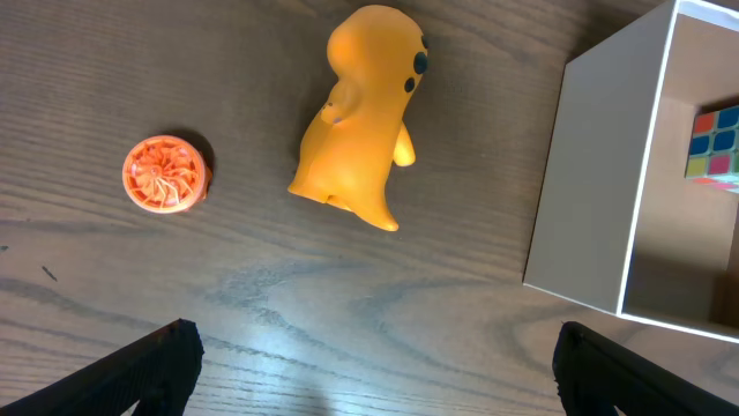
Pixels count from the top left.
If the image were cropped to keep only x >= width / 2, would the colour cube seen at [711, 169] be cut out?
No.
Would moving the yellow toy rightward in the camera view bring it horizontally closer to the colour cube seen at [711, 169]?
Yes.
